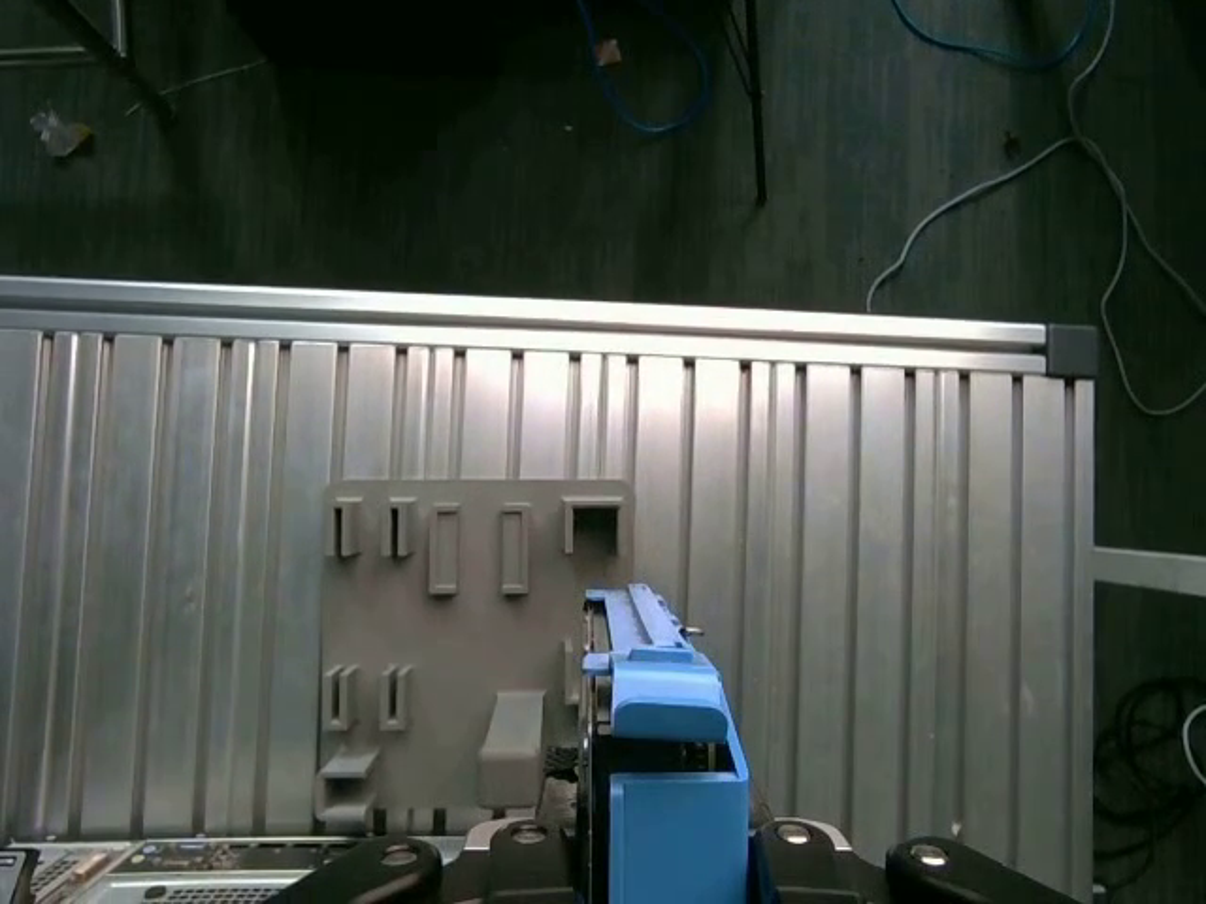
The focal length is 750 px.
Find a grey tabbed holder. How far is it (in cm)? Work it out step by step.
Position in the image: (455, 579)
Opposite edges: (473, 481), (473, 807)
Span in pixels = 807 - 481 = 326 px
Real span ≈ 21.6 cm
Distance = focal length · real span / span in pixels = 750 · 21.6 / 326 = 49.7 cm
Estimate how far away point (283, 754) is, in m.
0.493
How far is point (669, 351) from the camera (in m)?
0.522
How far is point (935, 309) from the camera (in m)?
1.395
